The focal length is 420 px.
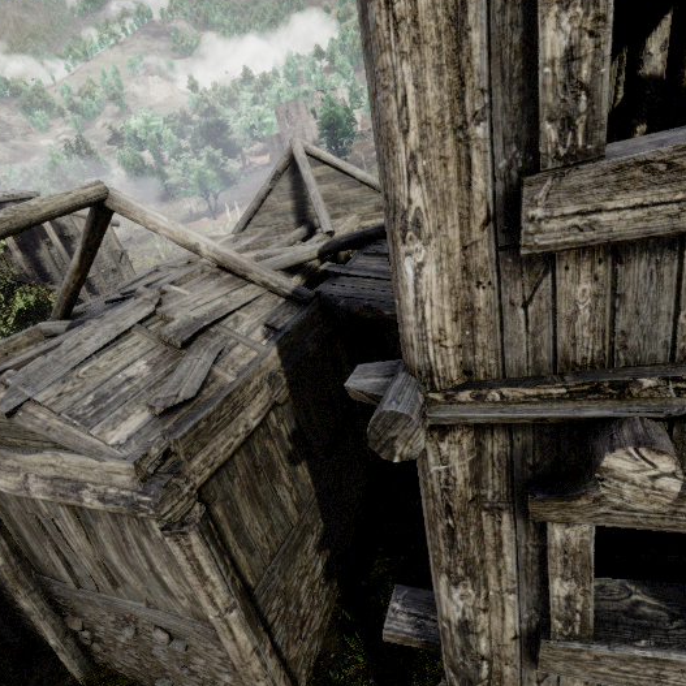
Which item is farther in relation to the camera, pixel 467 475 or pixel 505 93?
pixel 467 475

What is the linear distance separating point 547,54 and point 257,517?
679cm

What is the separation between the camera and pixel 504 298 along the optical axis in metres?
1.98

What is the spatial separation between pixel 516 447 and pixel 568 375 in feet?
1.77

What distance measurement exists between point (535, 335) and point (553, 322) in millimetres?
103

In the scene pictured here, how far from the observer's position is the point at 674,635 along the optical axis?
98.2 inches

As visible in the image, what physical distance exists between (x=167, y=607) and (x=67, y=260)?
25.8 m

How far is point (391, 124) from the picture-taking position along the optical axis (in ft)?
5.86

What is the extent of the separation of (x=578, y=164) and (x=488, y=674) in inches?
137

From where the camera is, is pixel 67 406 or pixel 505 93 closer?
pixel 505 93

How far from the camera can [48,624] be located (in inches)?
323

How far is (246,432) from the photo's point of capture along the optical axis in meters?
6.40

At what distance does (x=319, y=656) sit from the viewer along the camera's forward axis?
7956mm

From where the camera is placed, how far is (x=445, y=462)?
2403mm

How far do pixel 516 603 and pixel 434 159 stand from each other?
9.24 ft

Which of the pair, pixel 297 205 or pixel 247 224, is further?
pixel 247 224

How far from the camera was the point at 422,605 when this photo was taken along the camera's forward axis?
158 inches

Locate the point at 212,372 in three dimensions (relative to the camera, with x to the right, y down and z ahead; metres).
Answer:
(-2.04, 0.47, 6.63)

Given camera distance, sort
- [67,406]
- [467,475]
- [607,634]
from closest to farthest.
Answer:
[467,475], [607,634], [67,406]

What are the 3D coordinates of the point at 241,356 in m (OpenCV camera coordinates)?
(-1.70, 0.21, 7.10)

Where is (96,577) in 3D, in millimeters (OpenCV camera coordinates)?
(-3952, 3771, 6910)

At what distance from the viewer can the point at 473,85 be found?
5.51 feet

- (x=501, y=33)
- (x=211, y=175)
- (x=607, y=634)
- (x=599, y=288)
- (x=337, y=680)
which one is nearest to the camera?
(x=501, y=33)
